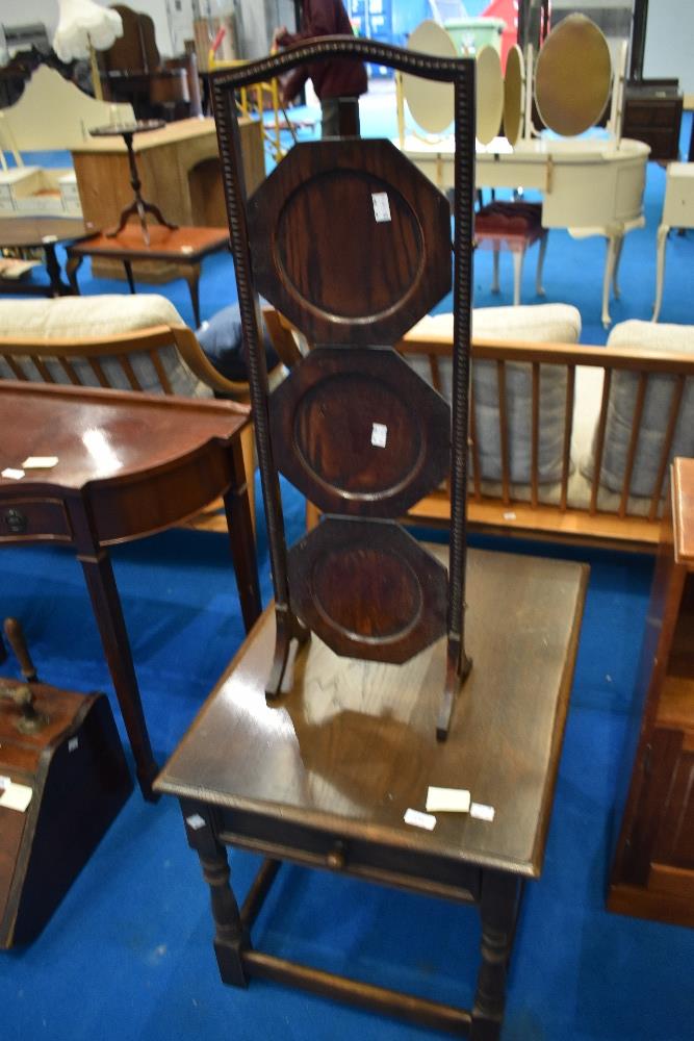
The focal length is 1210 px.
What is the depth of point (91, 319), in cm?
261.0
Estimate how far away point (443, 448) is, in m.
1.675
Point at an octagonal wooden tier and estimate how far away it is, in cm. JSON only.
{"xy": [350, 240], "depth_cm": 158.9}
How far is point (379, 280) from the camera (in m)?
1.596
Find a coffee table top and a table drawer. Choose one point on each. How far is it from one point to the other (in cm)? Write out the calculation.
Coffee table top: pixel (392, 728), depth ≈ 187.0 cm
Table drawer: pixel (350, 855), depth ≈ 177.5 cm
Gap in the image plane ≈ 18.3 cm
Depth gap = 187.0 − 177.5 = 9.5 cm
Total distance = √(gap in the image plane² + depth gap²) = √(18.3² + 9.5²) = 20.6 cm
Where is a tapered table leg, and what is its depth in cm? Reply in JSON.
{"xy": [121, 662], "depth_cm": 224.7}
